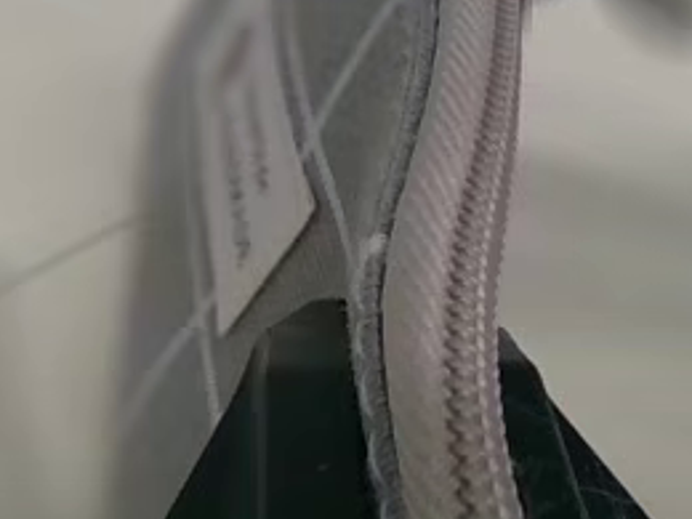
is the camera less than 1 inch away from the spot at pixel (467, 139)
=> No.
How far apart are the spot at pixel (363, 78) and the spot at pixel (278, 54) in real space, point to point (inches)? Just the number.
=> 1.2
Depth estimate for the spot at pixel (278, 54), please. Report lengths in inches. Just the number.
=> 5.3
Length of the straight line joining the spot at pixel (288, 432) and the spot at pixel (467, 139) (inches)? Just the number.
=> 1.1
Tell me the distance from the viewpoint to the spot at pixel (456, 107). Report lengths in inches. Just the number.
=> 3.3
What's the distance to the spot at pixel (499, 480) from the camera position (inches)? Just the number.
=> 2.5
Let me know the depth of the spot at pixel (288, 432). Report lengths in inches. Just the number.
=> 2.6
